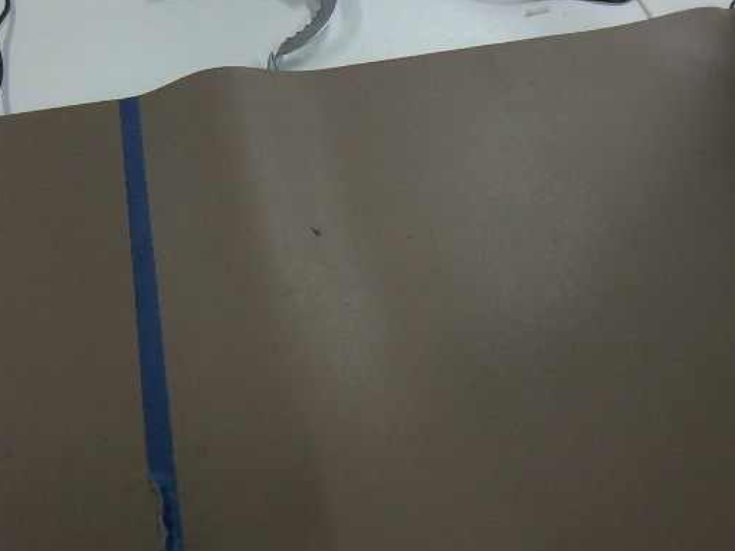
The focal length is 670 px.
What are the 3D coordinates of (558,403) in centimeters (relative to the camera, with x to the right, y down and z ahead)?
(8.0, 5.3, 27.9)

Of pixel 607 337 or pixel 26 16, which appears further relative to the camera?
pixel 26 16

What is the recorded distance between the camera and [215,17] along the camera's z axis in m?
0.54

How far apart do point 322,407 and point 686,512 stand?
0.15 m

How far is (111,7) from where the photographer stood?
1.775 feet

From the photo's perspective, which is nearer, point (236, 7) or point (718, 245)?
point (718, 245)

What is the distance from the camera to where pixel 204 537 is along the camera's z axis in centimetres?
25.1

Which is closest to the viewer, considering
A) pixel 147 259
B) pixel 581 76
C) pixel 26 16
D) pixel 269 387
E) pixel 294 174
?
pixel 269 387

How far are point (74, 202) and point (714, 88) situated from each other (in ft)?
1.14

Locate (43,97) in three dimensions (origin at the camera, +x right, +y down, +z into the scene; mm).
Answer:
(-237, -131, 492)

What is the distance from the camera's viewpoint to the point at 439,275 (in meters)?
0.31

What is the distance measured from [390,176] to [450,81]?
7.5cm

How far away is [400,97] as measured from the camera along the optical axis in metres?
0.36

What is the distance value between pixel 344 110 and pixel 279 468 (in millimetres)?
188

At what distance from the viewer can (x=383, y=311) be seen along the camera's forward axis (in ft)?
0.97

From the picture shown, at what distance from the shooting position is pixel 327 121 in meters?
0.35

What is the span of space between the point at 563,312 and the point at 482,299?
0.04 meters

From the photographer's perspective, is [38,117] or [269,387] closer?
[269,387]

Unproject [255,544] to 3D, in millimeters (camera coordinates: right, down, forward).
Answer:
(-41, 99, 250)

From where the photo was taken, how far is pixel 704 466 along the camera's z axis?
0.876ft

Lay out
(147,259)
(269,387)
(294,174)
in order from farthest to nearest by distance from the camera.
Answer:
(294,174)
(147,259)
(269,387)

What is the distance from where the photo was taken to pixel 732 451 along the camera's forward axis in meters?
0.27
